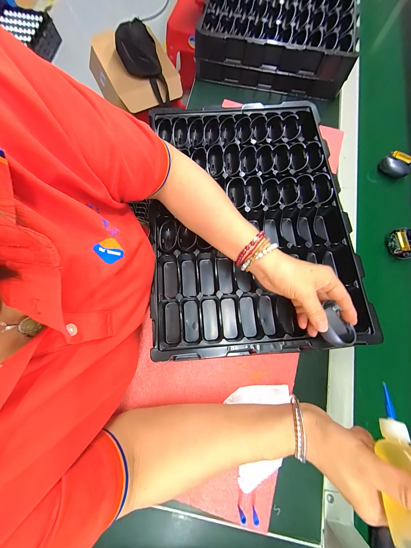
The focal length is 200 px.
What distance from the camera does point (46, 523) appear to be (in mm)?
140

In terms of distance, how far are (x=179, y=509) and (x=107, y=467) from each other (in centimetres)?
16.8

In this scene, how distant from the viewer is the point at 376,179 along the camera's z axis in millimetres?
428

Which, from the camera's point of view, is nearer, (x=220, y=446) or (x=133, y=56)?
(x=220, y=446)

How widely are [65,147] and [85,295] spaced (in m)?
0.122

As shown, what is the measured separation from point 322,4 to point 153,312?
29.74 inches

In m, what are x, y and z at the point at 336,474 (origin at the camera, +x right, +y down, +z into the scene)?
(0.120, 0.184, 0.179)

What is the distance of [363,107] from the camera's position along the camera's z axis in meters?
0.655

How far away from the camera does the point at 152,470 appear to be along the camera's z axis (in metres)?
0.212

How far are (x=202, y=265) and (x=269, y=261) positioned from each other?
13.4 cm

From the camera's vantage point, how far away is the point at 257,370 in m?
0.302

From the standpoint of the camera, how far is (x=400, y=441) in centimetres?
17.2

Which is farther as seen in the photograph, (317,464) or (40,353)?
(317,464)

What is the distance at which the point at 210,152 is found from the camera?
381mm

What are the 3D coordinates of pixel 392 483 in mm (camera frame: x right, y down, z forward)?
(144, 162, 151)

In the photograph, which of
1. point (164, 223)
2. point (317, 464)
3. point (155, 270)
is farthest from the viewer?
point (164, 223)

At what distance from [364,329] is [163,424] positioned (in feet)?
0.998

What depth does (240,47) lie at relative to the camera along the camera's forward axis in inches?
15.70

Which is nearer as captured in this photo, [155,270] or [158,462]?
[158,462]

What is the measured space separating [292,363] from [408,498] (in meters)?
0.161

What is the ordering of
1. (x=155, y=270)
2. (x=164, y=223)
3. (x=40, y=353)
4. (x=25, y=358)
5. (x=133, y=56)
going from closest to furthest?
(x=25, y=358)
(x=40, y=353)
(x=155, y=270)
(x=164, y=223)
(x=133, y=56)

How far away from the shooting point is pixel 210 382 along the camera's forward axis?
300 mm

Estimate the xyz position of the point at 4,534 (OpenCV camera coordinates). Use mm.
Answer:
(-124, 161, 121)
